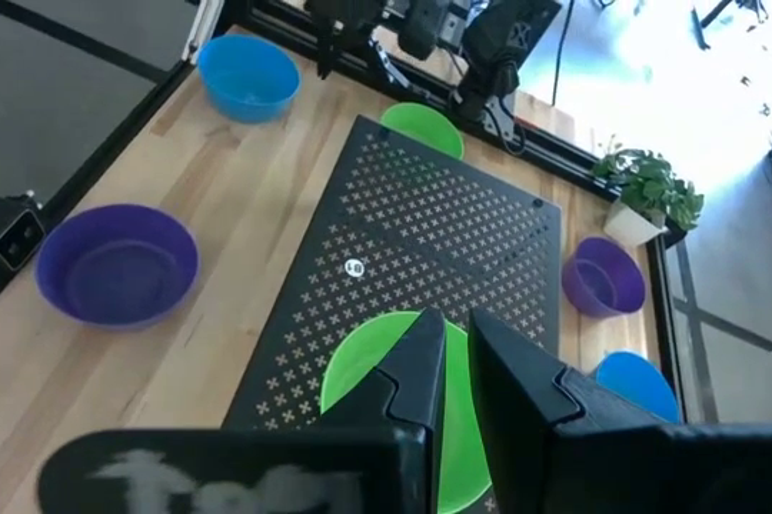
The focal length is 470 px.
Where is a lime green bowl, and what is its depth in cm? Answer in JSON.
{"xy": [411, 119], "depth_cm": 65.8}
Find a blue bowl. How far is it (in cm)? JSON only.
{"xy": [250, 77], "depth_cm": 60.8}
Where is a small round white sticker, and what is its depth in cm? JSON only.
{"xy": [353, 264], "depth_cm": 35.7}
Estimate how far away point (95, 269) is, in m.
0.421
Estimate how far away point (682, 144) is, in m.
2.961
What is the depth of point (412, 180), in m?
0.424
